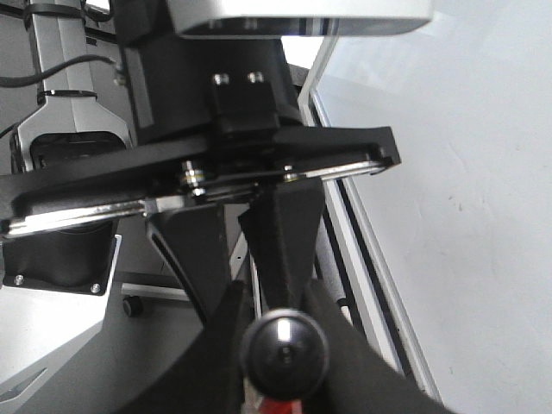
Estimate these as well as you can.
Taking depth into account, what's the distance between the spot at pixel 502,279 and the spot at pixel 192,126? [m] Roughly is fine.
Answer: 0.29 m or so.
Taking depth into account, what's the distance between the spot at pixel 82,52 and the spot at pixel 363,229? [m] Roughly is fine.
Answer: 0.36 m or so.
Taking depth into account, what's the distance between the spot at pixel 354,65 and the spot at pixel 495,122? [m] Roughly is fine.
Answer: 0.33 m or so.
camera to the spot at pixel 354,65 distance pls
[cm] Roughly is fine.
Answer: Somewhere near 66 cm.
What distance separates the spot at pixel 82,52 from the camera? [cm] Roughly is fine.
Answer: Looks like 36 cm.
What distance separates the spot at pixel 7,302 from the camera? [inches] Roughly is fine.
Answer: Looks like 15 in.
